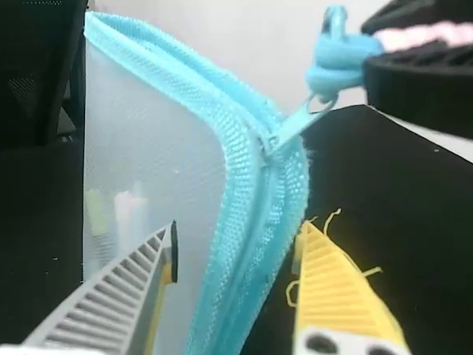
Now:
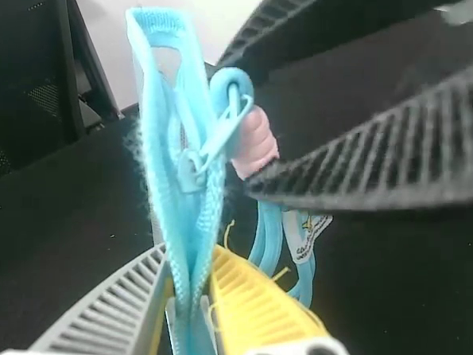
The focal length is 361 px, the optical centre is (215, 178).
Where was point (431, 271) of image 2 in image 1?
out of view
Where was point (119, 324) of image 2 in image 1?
on the gripper
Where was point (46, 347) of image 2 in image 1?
on the gripper
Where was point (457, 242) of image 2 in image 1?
out of view
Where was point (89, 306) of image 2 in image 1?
on the gripper
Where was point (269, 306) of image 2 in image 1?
on the gripper
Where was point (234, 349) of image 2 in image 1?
on the gripper
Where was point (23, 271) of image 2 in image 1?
out of view
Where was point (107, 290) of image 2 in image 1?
on the gripper
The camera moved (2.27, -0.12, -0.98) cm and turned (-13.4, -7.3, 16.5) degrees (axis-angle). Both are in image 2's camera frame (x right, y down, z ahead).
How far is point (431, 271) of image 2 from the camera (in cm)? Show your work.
Match in image 1: out of view, so can't triangulate
Estimated depth ≈ 27.6 cm
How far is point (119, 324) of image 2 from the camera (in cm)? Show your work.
Match in image 1: it moves with the camera, so can't triangulate
Estimated depth ≈ 8.6 cm
